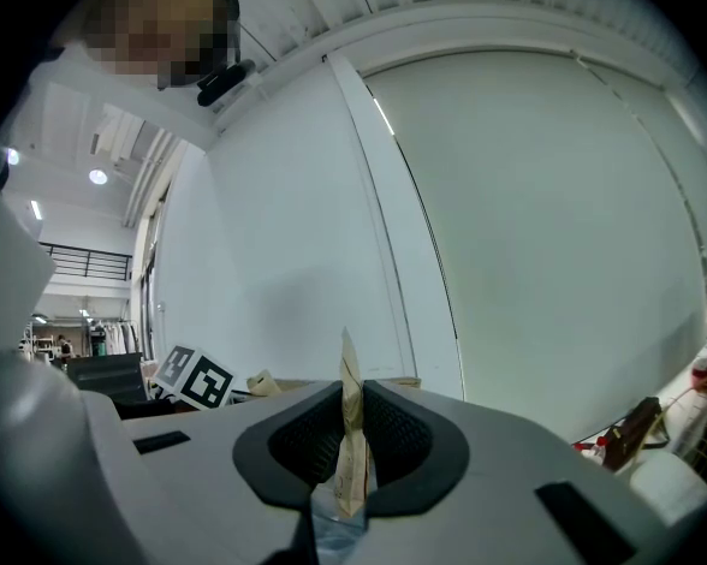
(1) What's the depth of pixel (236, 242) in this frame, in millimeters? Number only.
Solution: 715
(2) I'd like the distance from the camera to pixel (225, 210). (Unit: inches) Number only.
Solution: 31.3
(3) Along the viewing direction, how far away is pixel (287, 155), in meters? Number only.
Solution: 0.664
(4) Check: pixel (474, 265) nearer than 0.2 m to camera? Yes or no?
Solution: No
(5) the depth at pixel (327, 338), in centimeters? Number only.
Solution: 48.3
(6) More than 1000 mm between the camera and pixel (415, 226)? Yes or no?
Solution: No
